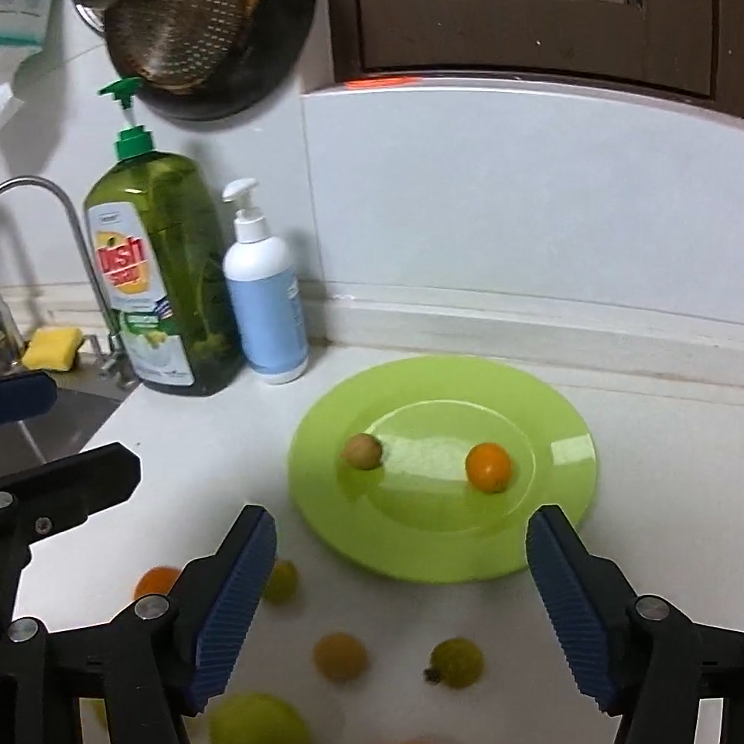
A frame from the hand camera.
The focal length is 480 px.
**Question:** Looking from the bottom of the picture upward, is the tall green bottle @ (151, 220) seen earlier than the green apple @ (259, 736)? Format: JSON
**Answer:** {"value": "no"}

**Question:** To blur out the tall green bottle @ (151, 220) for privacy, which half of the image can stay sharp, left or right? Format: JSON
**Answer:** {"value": "right"}

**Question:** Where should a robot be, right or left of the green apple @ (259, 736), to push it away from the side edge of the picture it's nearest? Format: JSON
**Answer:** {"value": "left"}

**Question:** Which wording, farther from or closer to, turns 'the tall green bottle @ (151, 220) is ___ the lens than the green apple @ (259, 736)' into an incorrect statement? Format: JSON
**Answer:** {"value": "closer to"}

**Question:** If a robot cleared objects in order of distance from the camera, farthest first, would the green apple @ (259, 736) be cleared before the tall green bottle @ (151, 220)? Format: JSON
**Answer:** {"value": "no"}

